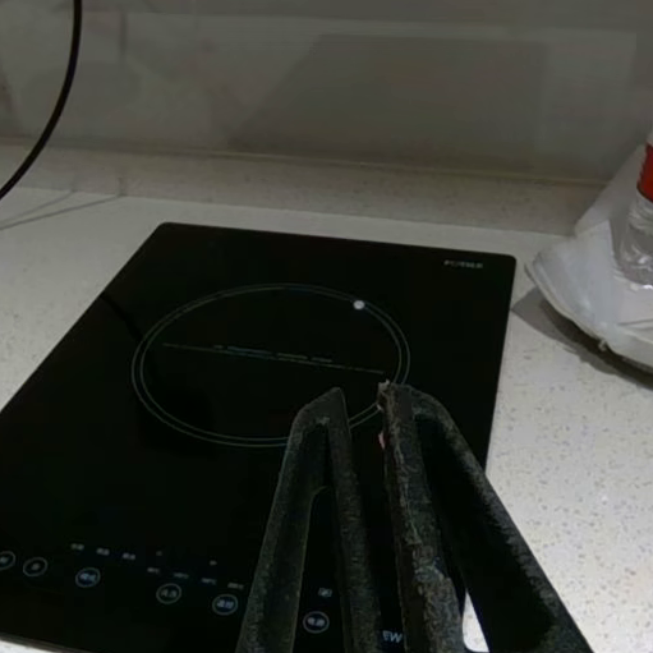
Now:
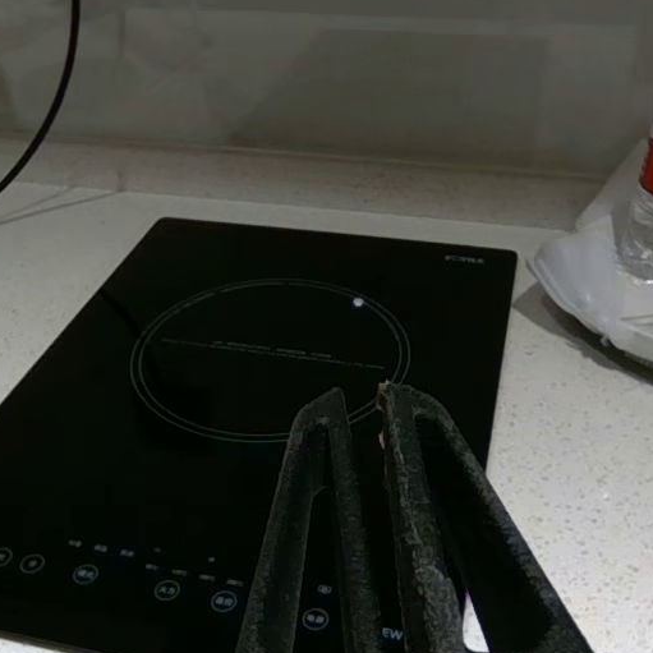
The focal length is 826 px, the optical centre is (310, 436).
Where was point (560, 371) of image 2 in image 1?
[558, 375]
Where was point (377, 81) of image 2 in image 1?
[377, 87]
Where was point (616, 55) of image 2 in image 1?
[614, 62]
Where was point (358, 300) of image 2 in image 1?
[358, 304]
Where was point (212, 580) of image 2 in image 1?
[214, 584]
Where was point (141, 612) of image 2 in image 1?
[142, 615]
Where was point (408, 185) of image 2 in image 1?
[407, 190]
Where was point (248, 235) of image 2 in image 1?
[249, 240]
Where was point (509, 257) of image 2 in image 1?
[508, 262]
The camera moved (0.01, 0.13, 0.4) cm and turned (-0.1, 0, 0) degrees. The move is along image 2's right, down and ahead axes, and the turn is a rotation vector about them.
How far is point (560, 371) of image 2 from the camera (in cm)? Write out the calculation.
In image 1: (558, 375)
Lens distortion: small
Without the rotation = (558, 375) rotated by (0.1, 0, 0) degrees = (558, 374)
Shift in y = 374 - 371 = 3 px, too small to triangulate
Estimated depth ≈ 55.2 cm
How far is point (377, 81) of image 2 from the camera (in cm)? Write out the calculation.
In image 1: (377, 87)
Lens distortion: small
Without the rotation = (377, 87) rotated by (0.1, 0, 0) degrees = (377, 85)
Shift in y = 85 - 81 = 4 px, too small to triangulate
Estimated depth ≈ 67.7 cm
